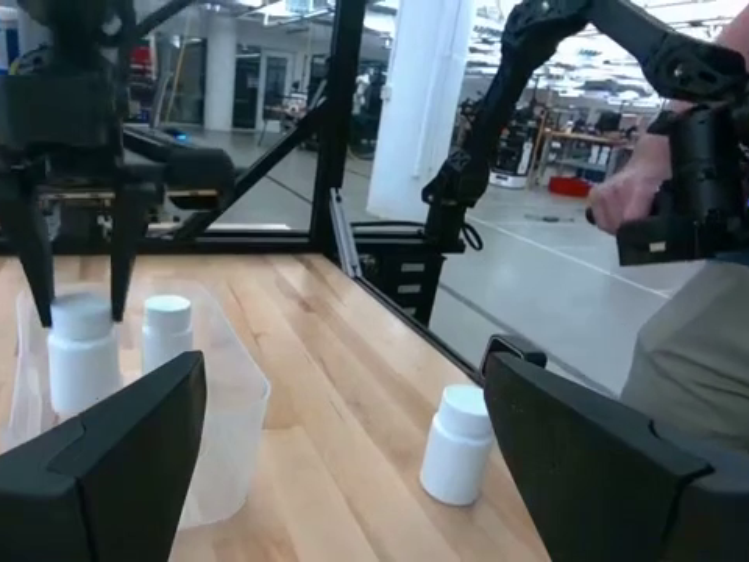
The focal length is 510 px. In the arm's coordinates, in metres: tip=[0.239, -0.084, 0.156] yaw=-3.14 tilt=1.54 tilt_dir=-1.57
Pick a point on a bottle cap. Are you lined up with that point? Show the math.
Bottle cap: pixel (462, 414)
Where the gripper would land if it went straight down: below the image
Offset right in the image ≈ 0.089 m
Offset up in the image ≈ 0.137 m
Image right, in the arm's axes = (cos(yaw), sin(yaw)) = (cos(-3.14), sin(-3.14)) = (-1.000, -0.002)
Image up, in the arm's axes = (-sin(yaw), cos(yaw)) = (0.002, -1.000)
Move = offset right × image right + offset up × image up = 0.089 × (-1.000, -0.002) + 0.137 × (0.002, -1.000) = (-0.089, -0.137) m
Target = tip + move = (0.239, -0.084) + (-0.089, -0.137) = (0.150, -0.221) m
Distance to move = √((-0.089)² + (-0.137)²) = 0.163 m
Lined up (within 0.02 m)? 0.163 ≥ 0.02, so no
